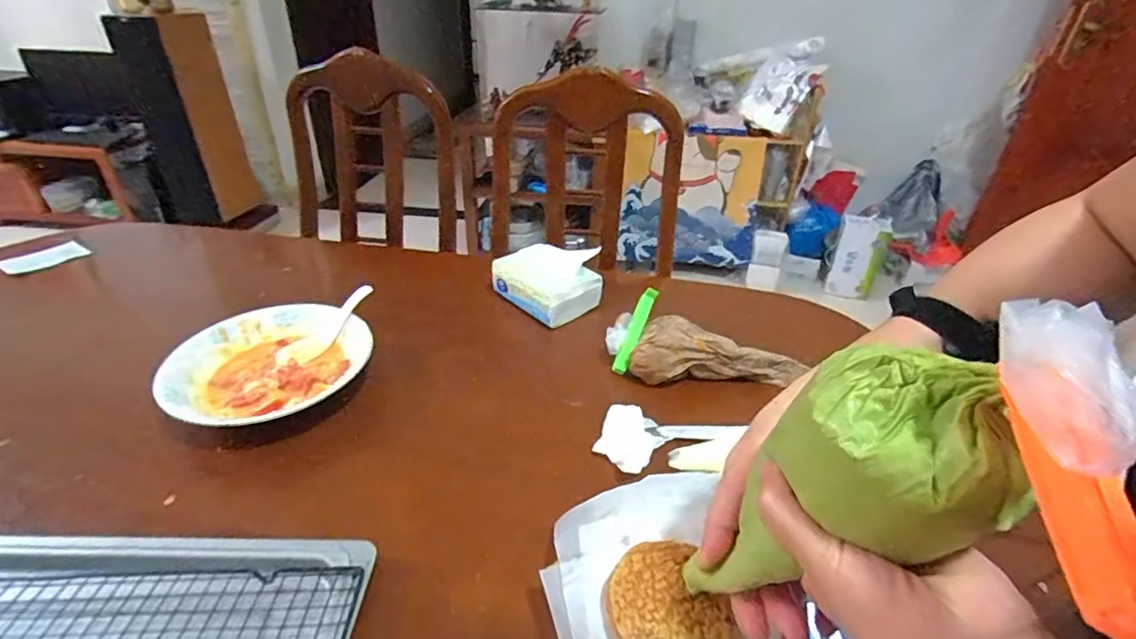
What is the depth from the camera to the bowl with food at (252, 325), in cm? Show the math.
Edge pixels: (151, 396), (373, 334)
Physical size across the line of sight ≈ 25.2 cm
Size in pixels = √((373 - 151)² + (396 - 334)²) = 230 px
Focal length ≈ 540 px
Depth = focal length × physical size / size in pixels = 540 × 25.2 / 230 = 59.2 cm
